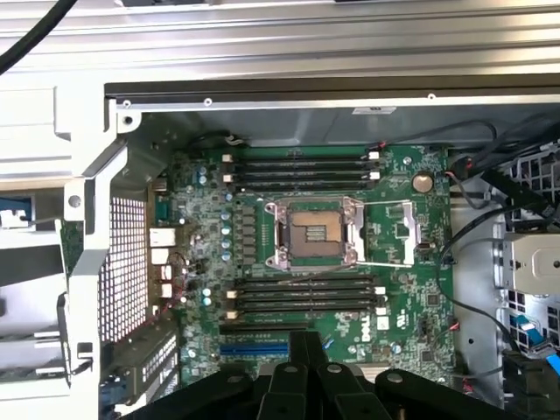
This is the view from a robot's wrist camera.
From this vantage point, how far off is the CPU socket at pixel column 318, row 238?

357 mm

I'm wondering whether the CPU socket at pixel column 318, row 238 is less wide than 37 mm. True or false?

False

